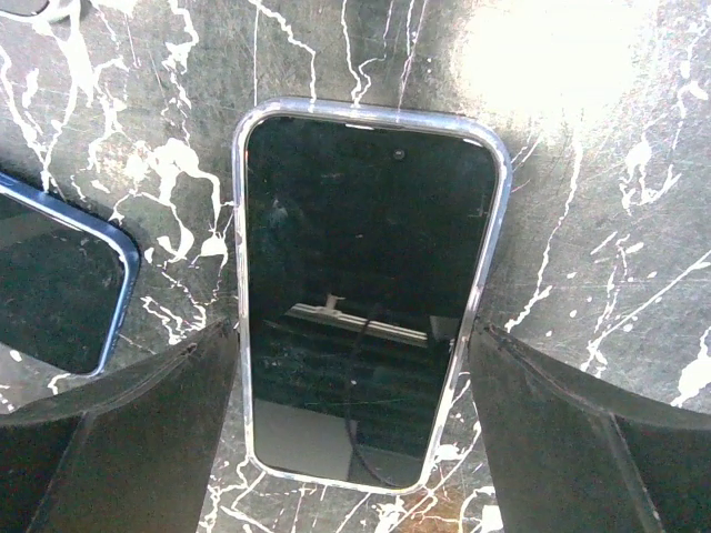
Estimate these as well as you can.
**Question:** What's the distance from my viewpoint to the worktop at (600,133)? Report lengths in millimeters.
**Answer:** 118

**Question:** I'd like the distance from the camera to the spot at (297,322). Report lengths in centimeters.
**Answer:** 15.4

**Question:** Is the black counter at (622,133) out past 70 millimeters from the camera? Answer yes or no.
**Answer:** yes

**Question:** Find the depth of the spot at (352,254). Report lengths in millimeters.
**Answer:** 139

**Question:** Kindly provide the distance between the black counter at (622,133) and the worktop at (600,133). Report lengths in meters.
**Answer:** 0.006

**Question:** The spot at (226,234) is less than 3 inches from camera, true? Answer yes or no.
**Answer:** no

